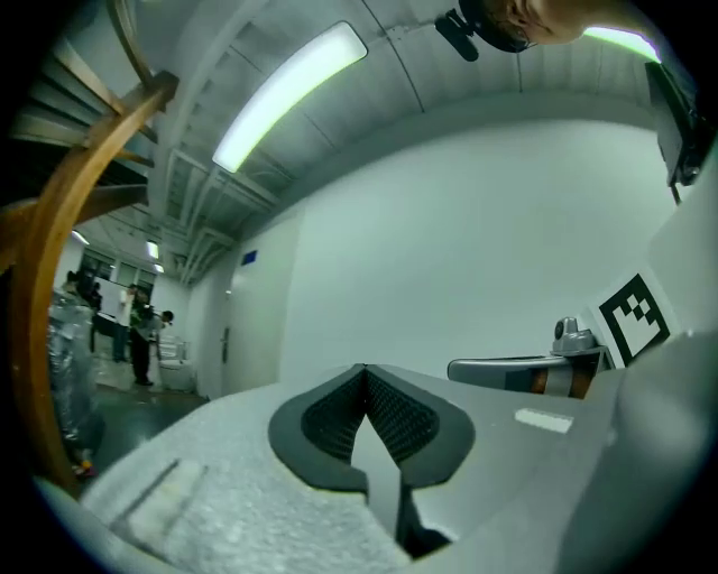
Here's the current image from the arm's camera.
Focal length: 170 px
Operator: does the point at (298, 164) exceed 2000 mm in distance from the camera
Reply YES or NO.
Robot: NO
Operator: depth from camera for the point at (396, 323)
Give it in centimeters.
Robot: 56.0 cm
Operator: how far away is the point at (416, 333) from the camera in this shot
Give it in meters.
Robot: 0.518 m
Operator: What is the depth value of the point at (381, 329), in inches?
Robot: 22.8 in
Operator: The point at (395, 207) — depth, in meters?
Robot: 0.700 m
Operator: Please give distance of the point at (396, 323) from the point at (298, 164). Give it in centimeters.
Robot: 147.3 cm
